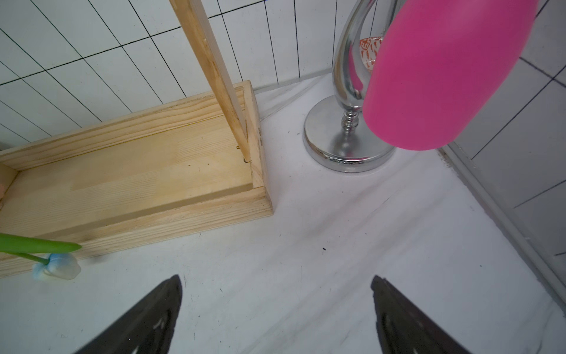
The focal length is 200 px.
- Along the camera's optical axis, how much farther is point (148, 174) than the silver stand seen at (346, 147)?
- Roughly 65mm.
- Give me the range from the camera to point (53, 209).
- Close to 360mm.
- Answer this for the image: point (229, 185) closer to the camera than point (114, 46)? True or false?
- True.
